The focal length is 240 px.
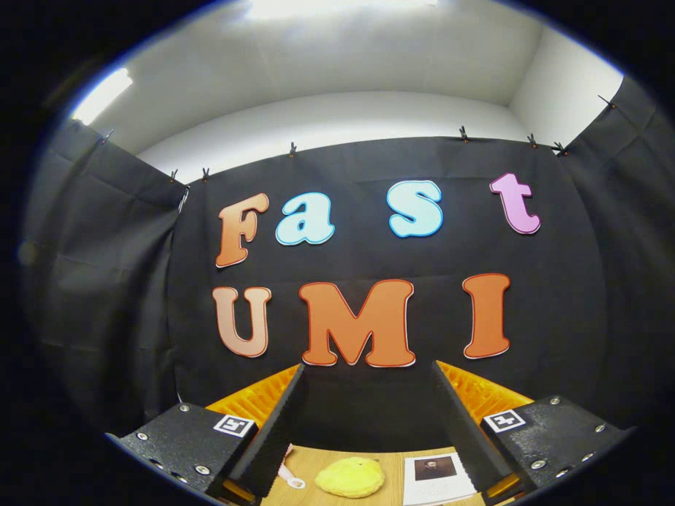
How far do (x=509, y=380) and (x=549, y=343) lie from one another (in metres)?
0.232

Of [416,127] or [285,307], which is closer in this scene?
[285,307]

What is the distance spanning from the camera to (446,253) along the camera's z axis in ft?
2.662

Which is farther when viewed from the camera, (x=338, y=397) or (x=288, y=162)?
(x=288, y=162)

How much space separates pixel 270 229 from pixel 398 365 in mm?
839

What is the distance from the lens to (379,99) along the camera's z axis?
194.6cm

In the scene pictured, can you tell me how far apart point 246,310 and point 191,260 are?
517 mm

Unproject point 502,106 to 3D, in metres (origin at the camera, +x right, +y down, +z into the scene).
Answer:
(1.879, -2.127, 1.845)

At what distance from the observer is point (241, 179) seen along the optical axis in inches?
50.14

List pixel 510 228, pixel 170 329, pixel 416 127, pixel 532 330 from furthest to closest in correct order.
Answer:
pixel 416 127 → pixel 170 329 → pixel 510 228 → pixel 532 330

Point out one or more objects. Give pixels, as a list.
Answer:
- soft yellow lemon-shaped toy [351,477]

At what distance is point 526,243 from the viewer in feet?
2.393

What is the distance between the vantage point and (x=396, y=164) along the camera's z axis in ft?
3.322

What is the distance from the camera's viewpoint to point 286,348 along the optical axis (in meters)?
0.868

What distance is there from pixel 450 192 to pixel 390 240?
1.157ft

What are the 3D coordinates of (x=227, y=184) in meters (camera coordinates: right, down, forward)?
(-0.673, -0.476, 1.297)

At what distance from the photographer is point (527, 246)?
0.725m

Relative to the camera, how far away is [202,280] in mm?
1114
